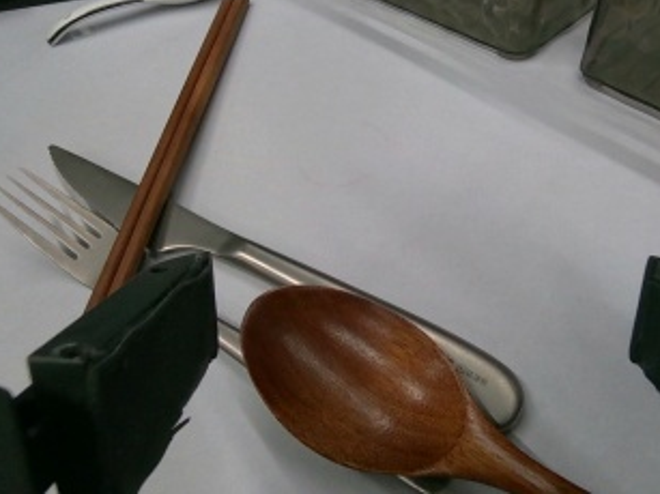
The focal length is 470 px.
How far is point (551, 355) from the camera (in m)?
0.136
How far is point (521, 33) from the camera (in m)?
0.211
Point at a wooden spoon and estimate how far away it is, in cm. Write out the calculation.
Location: (351, 374)
Edges: (351, 468), (452, 365)
Size in pixels = sqrt((452 - 351)^2 + (468 - 365)^2) = 144 px
Physical size ≈ 3.6 cm
Distance from the camera = focal length * physical size / size in pixels = 470 * 3.6 / 144 = 11.8 cm
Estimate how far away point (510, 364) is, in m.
0.136
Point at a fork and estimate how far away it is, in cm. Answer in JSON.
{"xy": [41, 220], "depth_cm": 20.1}
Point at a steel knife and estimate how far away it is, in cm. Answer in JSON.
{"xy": [201, 237], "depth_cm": 17.6}
